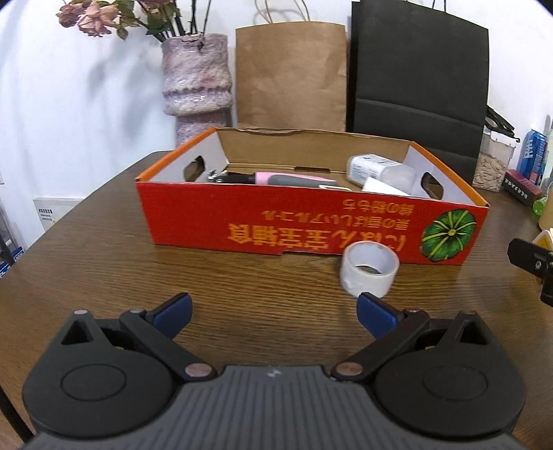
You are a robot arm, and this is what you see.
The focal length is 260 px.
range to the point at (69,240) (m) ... 0.250
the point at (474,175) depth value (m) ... 0.387
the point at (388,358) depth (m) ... 0.063
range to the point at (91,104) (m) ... 0.515
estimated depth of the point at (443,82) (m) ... 0.306
